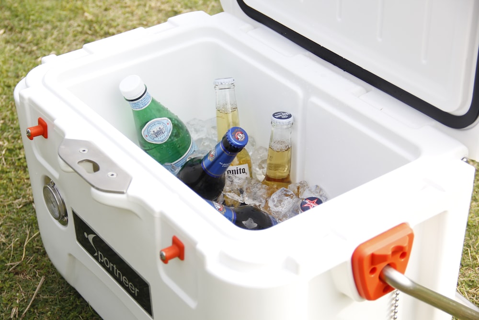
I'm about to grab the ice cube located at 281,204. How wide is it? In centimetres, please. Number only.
3.5
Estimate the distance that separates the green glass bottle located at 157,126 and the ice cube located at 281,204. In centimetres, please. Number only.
17.7
